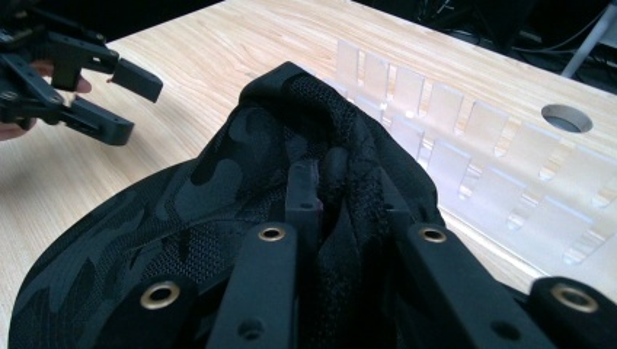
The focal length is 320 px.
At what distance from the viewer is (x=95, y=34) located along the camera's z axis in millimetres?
272

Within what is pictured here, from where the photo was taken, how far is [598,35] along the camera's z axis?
1.174 metres

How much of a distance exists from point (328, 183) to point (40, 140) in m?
0.384

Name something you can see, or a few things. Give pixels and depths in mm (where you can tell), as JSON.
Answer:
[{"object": "cap", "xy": [202, 197]}, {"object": "rack", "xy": [466, 137], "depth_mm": 290}]

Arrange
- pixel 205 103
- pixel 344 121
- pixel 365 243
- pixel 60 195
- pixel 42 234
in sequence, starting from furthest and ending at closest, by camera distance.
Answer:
pixel 205 103
pixel 60 195
pixel 42 234
pixel 344 121
pixel 365 243

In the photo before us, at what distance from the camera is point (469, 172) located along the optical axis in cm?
22.9

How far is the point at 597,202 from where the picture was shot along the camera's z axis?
0.236 meters

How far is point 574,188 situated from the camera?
0.795ft

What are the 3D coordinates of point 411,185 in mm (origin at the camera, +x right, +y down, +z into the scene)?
(36, 4, 111)

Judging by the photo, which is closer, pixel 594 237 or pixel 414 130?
pixel 594 237

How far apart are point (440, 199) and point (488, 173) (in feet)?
0.176

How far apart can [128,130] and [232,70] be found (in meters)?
0.222

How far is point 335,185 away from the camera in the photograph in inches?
3.67

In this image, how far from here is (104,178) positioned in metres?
0.302

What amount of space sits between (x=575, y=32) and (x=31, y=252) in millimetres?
2003

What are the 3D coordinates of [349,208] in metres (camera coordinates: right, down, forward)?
(0.011, 0.009, 0.086)

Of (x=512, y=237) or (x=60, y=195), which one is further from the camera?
(x=60, y=195)

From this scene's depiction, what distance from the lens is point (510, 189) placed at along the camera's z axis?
0.213 metres
